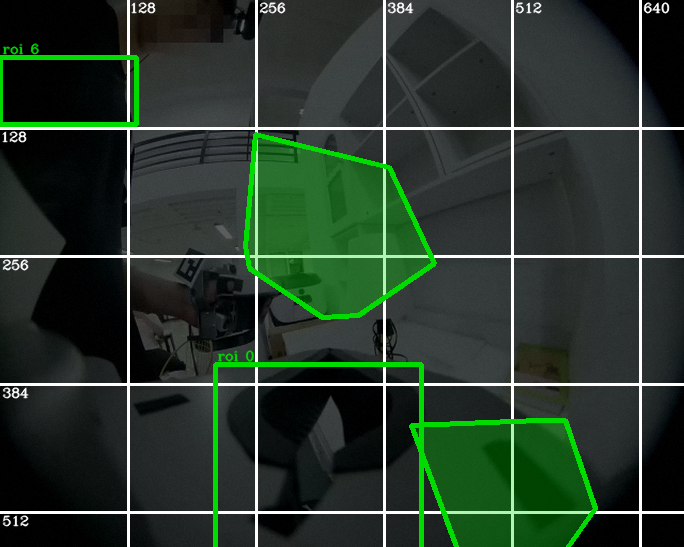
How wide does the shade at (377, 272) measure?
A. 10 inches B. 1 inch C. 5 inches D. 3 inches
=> C
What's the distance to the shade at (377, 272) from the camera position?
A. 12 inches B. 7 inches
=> A
